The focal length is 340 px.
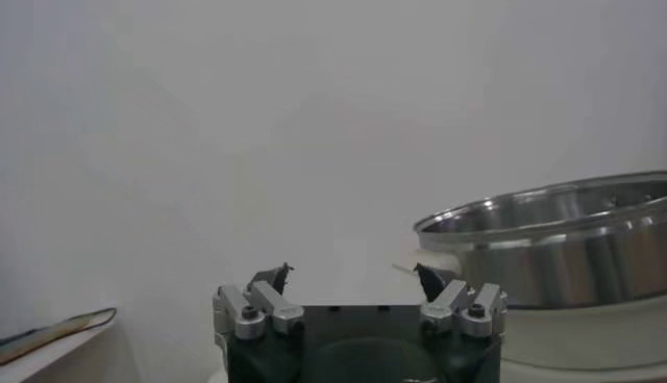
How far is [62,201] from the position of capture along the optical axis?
2.154 ft

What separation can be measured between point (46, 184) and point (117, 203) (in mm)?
136

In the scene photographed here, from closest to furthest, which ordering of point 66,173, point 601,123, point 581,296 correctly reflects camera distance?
point 581,296, point 66,173, point 601,123

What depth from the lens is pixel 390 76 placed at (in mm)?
695

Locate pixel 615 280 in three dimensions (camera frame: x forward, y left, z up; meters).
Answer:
(0.262, -0.217, -0.068)

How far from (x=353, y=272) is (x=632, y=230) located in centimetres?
49.9

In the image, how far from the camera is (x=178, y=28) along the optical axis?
0.66 metres

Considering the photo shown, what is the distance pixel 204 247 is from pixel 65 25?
0.49m

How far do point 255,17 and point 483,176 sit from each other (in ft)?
1.84

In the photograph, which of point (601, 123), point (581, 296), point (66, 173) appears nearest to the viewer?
point (581, 296)

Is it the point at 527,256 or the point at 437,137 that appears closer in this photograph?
the point at 527,256

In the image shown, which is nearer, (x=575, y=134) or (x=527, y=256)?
(x=527, y=256)

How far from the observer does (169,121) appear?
26.22 inches

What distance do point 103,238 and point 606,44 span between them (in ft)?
3.64

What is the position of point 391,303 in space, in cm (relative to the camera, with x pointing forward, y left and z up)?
(70.8, -11.6, -22.8)

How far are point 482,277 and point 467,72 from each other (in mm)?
528

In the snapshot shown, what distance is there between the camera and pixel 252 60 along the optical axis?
0.67 m

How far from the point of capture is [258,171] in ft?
2.24

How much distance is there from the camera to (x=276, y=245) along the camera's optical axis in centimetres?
69.0

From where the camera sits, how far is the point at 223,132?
67.5 cm

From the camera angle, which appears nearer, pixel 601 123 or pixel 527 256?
pixel 527 256

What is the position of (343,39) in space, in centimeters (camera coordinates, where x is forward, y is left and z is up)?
(68.5, -1.6, 30.9)

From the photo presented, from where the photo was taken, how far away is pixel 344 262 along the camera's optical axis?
700 mm
